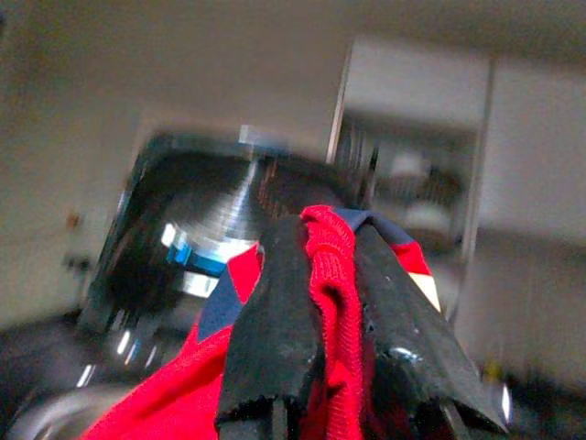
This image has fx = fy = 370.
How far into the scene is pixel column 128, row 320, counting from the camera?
63.8 cm
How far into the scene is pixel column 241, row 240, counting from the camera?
68.9 cm
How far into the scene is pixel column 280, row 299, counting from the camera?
6.0 cm
